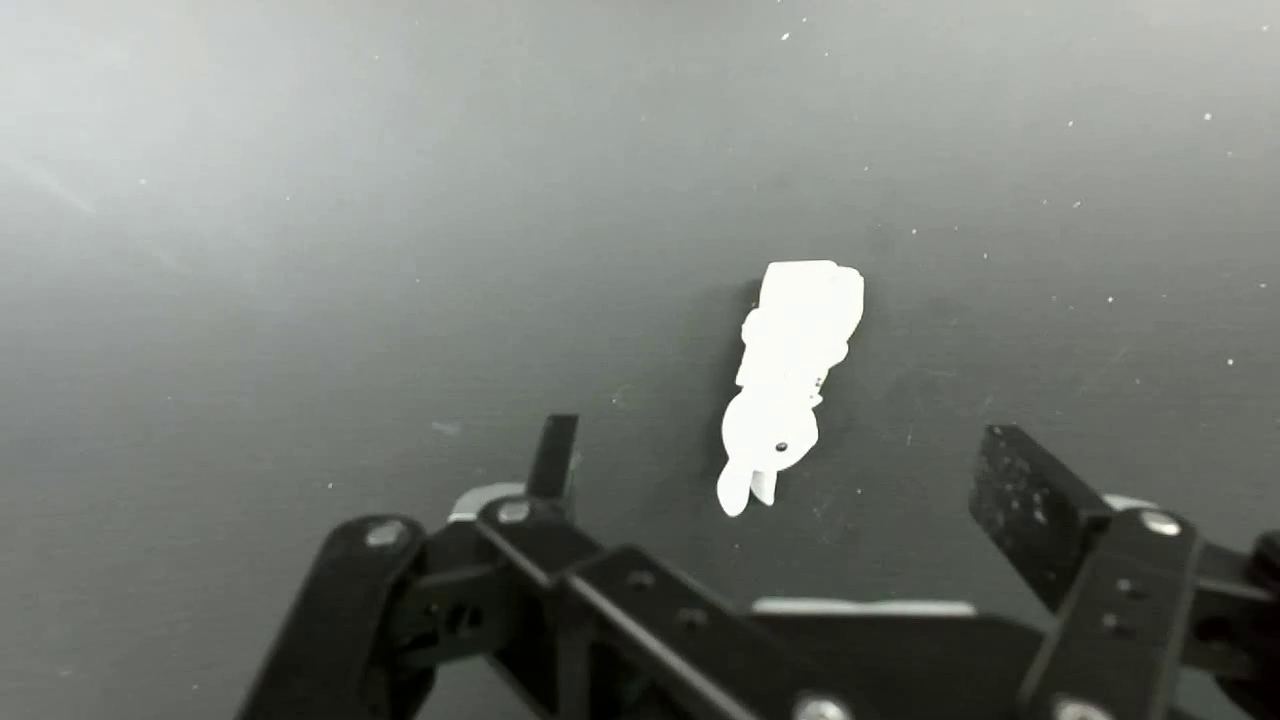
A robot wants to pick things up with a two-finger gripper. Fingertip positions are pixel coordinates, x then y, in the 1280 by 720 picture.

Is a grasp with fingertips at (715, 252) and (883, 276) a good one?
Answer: No

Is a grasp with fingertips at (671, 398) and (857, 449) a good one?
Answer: Yes

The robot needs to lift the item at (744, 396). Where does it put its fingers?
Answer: [[709, 369], [845, 400]]

